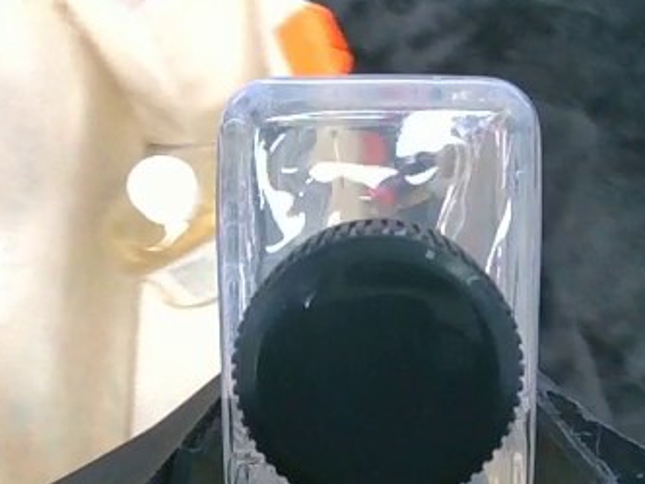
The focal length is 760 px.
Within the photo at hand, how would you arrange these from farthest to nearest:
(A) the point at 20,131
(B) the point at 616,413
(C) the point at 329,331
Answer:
(A) the point at 20,131 → (B) the point at 616,413 → (C) the point at 329,331

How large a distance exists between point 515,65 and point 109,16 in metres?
0.196

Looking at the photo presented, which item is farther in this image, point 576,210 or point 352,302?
point 576,210

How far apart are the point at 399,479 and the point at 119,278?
0.428 meters

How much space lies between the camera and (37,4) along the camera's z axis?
377 mm

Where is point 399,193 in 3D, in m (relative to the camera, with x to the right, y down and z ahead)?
(0.010, -0.007, 0.103)

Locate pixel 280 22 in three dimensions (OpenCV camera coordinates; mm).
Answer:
(-18, -99, 350)

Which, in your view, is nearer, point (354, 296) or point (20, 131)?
point (354, 296)

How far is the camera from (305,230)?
10.3cm

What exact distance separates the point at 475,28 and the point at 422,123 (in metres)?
0.308

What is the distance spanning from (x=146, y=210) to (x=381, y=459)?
1.019 feet

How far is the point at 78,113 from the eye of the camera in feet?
1.406

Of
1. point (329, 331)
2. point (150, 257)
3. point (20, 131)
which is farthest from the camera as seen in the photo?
point (150, 257)

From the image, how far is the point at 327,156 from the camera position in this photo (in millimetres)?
103

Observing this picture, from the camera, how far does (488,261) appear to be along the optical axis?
0.102 metres

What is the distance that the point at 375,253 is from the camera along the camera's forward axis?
9.2 centimetres

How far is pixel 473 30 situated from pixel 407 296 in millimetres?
327

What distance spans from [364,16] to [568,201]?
17.1 cm

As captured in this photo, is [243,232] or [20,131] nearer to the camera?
[243,232]

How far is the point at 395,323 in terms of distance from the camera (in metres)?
0.091

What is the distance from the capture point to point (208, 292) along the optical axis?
506 millimetres

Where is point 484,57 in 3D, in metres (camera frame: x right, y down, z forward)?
(0.083, -0.094, 0.385)

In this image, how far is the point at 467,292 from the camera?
0.092 m
